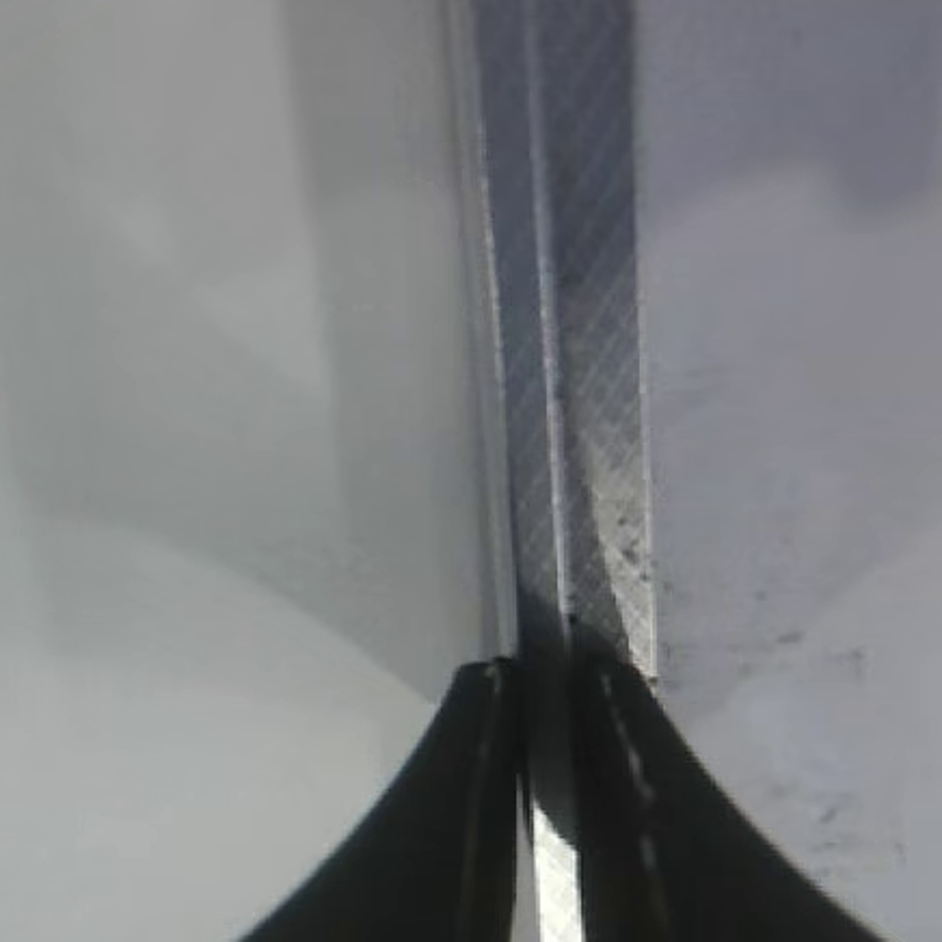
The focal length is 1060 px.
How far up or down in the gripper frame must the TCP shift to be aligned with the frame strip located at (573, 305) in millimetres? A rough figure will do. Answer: up by 49 mm
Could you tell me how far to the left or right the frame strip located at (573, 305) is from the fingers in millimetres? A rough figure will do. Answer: right by 2 mm
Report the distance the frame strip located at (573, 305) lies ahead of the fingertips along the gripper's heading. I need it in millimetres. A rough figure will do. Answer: approx. 5 mm
